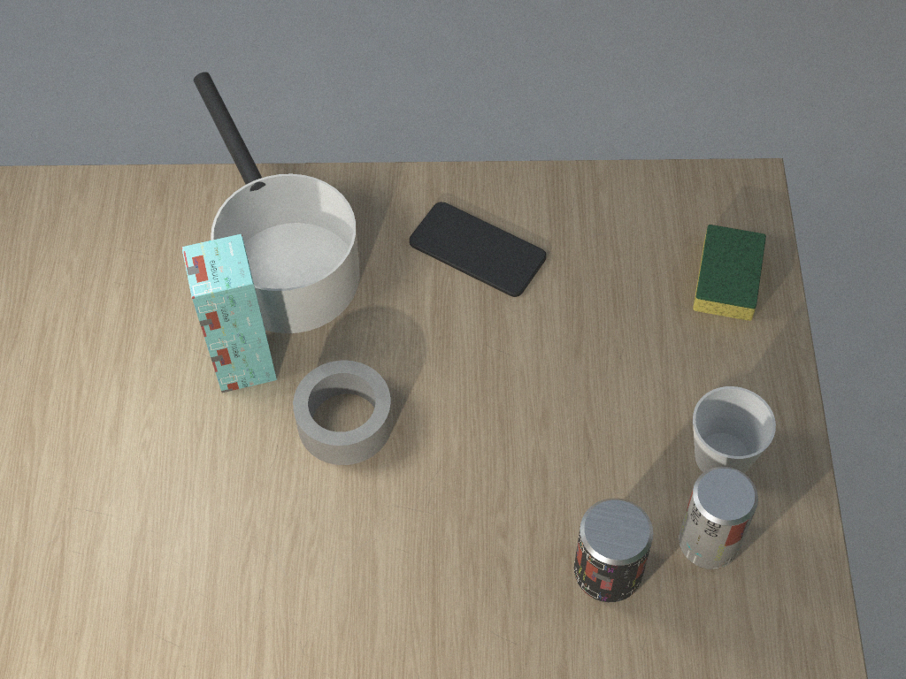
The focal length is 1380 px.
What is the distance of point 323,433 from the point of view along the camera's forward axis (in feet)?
5.017

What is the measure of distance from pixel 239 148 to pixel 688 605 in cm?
75.2

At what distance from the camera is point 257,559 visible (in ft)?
4.932

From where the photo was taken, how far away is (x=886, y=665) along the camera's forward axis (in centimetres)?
209.7

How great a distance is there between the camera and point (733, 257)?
5.464 feet

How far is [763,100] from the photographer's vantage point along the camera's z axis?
8.843ft

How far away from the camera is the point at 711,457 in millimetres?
1490

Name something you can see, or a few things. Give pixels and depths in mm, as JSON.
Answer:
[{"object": "sponge", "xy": [730, 272], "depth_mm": 1654}, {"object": "cup", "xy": [731, 429], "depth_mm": 1564}]

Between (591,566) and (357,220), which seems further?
(357,220)

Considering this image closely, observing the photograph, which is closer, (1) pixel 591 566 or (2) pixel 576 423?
(1) pixel 591 566

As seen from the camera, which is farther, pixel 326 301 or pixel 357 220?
pixel 357 220

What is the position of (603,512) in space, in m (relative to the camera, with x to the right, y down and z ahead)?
(0.154, 0.176, 1.407)

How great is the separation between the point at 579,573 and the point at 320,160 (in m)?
1.372

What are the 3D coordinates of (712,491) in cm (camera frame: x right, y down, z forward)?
(26.4, 15.4, 140.5)

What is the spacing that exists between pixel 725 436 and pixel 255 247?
0.617m

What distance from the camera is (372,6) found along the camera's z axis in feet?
9.329

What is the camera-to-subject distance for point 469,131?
2664mm

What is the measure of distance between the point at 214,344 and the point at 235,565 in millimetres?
243
